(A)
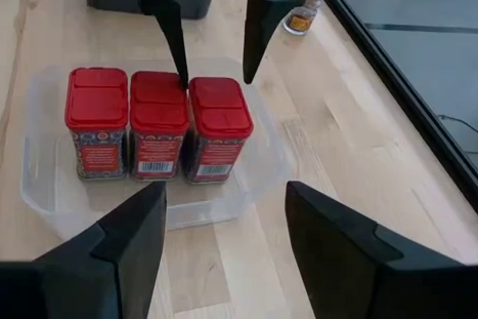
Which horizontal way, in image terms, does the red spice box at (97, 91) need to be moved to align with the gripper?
Right
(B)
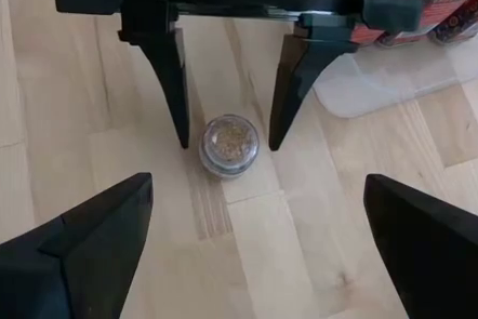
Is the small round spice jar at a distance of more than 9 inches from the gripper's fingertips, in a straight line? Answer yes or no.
No
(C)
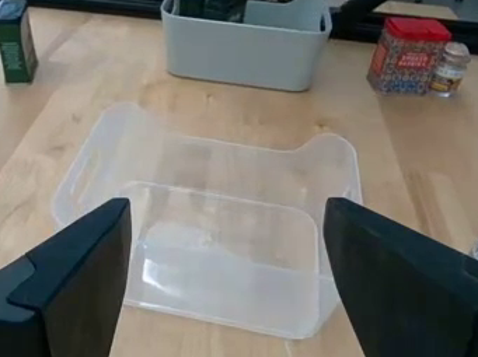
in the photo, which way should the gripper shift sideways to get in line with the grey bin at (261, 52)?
Right
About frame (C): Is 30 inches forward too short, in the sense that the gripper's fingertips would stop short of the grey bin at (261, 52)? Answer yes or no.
No
